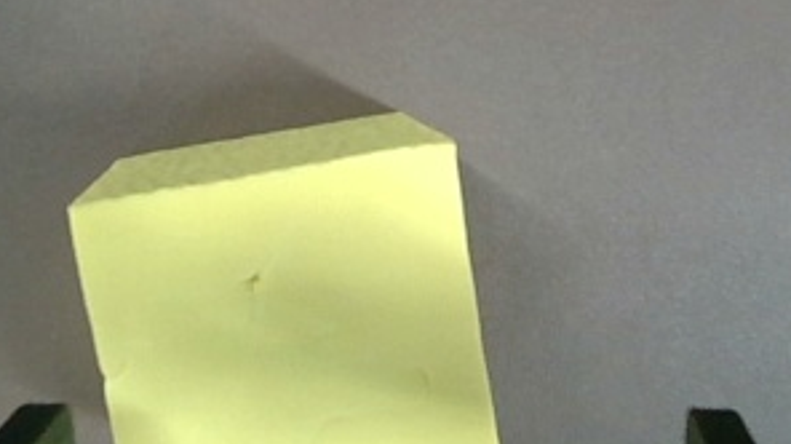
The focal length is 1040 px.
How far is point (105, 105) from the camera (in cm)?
21.4
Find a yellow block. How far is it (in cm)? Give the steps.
Location: (279, 279)
Edges: (106, 379), (476, 307)
Apparent size = √((476 − 106)² + (379 − 307)²) = 377 px
Physical size ≈ 5.8 cm
Depth = focal length × physical size ÷ apparent size = 1040 × 5.8 ÷ 377 = 16.0 cm
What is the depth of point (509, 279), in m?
0.230
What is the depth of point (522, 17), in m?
0.228
